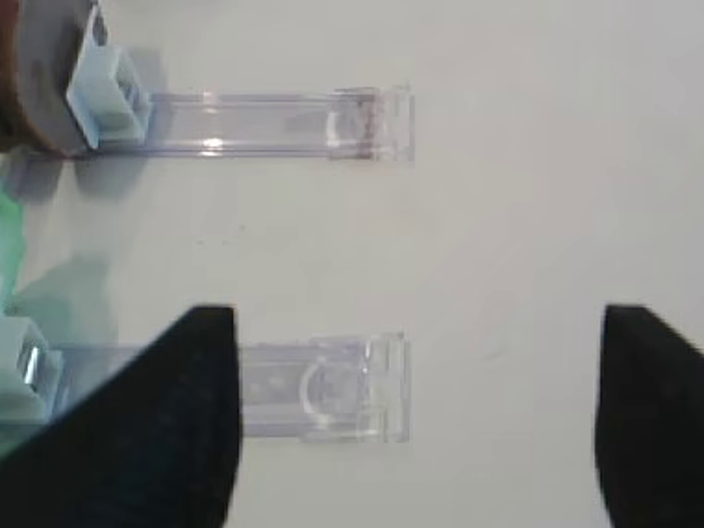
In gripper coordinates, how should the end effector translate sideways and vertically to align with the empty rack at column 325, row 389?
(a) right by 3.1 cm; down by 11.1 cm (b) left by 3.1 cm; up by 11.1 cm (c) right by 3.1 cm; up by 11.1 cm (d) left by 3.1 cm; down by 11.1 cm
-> (d) left by 3.1 cm; down by 11.1 cm
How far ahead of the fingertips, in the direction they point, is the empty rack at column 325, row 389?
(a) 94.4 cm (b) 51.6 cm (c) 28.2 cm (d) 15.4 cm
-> (d) 15.4 cm
